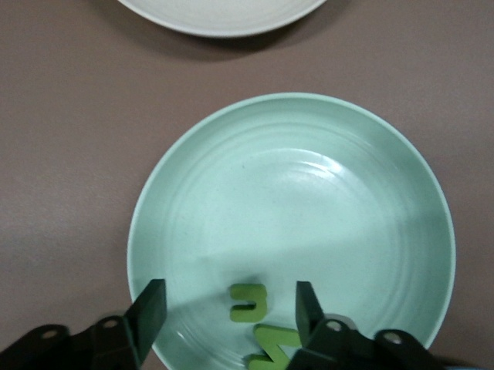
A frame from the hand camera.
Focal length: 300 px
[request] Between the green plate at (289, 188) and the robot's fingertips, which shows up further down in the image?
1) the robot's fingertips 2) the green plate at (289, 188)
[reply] 1) the robot's fingertips
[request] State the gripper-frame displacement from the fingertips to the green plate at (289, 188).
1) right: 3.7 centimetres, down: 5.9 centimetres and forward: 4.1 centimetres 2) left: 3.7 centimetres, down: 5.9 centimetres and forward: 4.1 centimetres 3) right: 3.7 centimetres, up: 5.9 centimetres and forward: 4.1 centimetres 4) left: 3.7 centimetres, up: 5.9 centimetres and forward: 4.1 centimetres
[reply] 3) right: 3.7 centimetres, up: 5.9 centimetres and forward: 4.1 centimetres
